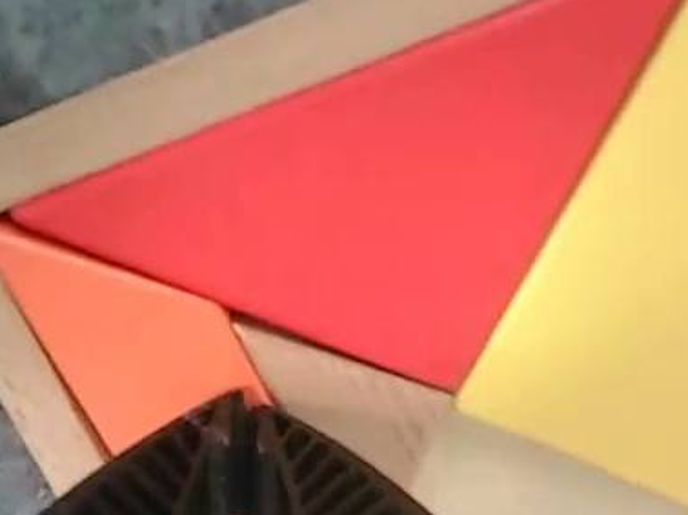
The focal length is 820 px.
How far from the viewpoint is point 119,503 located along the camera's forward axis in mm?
97

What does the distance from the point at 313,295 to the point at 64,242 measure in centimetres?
3.8

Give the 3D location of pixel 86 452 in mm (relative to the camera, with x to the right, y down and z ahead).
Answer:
(-41, 31, 129)

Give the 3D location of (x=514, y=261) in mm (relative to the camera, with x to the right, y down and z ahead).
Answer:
(25, 1, 125)

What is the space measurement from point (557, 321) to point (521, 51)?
4.1 cm

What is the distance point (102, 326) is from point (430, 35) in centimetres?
6.3

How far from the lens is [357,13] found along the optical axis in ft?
0.36

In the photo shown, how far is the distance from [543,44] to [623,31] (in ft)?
0.04

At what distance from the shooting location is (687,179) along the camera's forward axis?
0.12 metres

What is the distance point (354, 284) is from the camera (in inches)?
4.92

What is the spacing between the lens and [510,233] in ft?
0.41

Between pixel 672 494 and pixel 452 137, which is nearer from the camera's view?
pixel 452 137

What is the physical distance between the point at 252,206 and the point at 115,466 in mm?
41

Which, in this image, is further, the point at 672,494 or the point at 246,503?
the point at 672,494

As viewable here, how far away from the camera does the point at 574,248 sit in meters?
0.12

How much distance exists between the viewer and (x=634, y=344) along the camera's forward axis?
0.429 ft

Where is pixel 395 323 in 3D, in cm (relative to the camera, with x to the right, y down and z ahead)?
(0.8, 1.0, 12.8)

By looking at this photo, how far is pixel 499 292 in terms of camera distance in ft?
0.42

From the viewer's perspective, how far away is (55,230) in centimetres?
11.7
